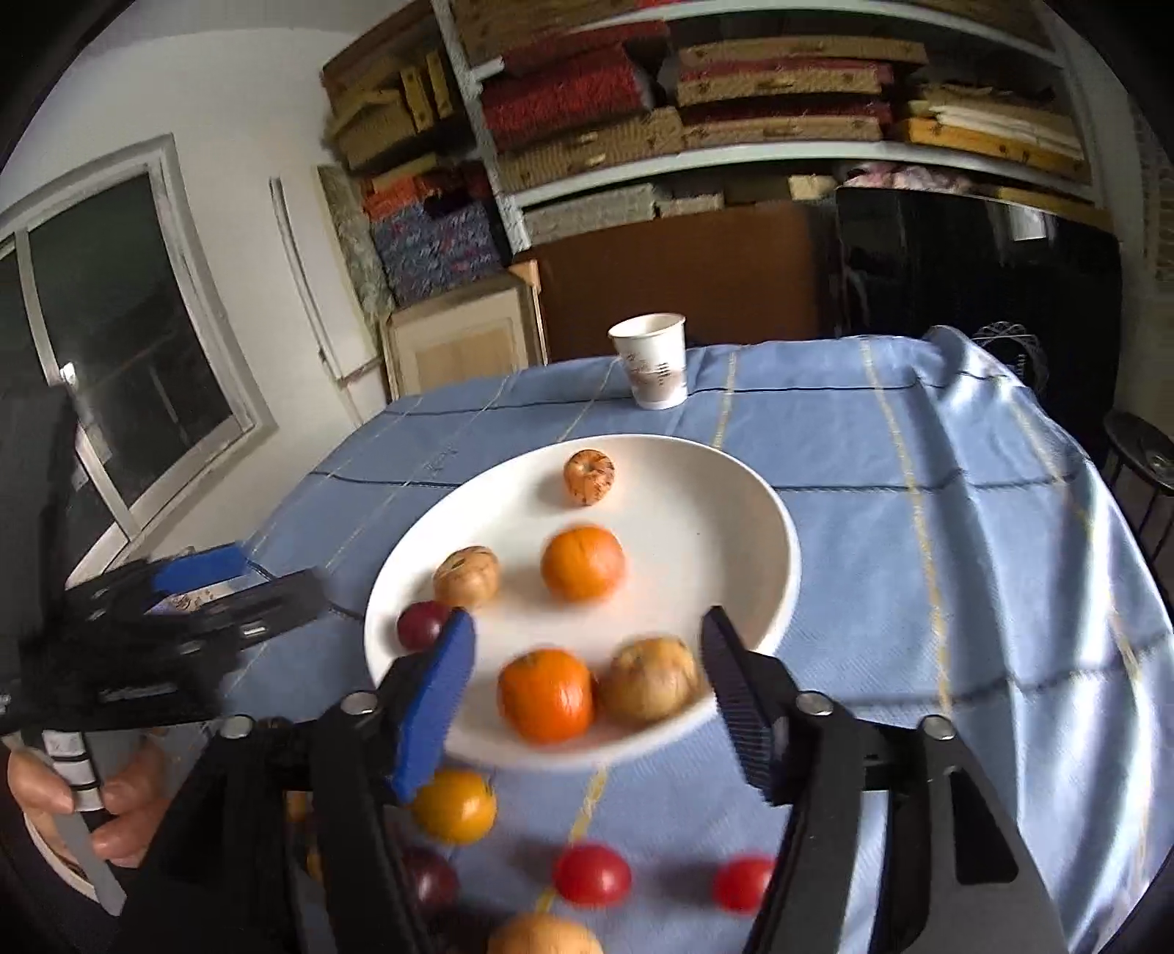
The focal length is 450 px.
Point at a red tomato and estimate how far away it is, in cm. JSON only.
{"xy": [593, 875], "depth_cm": 12.3}
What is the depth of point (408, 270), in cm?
143.8
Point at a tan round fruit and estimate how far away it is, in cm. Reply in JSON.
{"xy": [467, 581], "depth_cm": 25.0}
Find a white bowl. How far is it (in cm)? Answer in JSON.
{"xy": [703, 531], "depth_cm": 28.2}
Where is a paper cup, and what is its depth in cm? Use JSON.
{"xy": [650, 343], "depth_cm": 40.1}
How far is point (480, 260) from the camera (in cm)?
134.2
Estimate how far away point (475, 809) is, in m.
0.154
